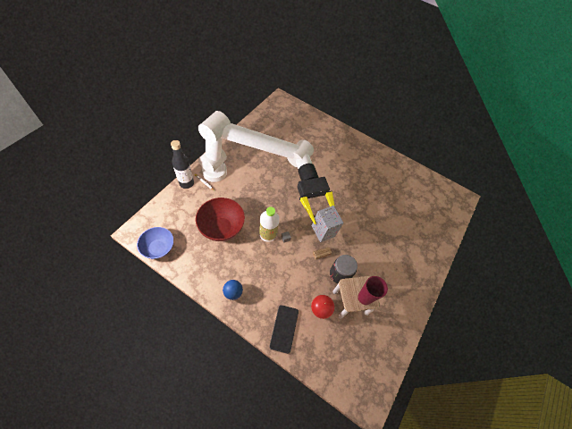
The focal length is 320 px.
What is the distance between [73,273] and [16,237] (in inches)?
18.91

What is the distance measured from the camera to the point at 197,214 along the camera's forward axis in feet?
3.875

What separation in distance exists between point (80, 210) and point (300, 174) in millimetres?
1777

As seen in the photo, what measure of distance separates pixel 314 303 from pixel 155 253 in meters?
0.585

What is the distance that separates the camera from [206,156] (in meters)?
1.234

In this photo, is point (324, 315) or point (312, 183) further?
point (312, 183)

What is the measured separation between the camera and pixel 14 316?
1843 millimetres

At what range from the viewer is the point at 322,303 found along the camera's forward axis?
1.046 m

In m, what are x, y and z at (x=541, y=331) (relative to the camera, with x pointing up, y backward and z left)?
(-0.755, -2.091, -1.651)

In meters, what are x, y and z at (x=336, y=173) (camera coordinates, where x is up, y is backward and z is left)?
(0.178, -1.415, -0.221)

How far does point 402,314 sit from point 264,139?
786 millimetres

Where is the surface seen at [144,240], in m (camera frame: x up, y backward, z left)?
(-0.094, -1.148, 0.503)

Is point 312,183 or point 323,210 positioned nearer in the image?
point 323,210

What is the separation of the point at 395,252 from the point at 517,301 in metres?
1.541

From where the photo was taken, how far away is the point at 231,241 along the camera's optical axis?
3.949 ft

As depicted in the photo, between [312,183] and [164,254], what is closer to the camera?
[164,254]

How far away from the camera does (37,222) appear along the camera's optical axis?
2.144m

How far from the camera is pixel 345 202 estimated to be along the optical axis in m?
1.342

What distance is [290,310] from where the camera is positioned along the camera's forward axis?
1.087 metres

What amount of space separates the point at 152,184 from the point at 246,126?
1197 mm

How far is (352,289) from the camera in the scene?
1042 mm
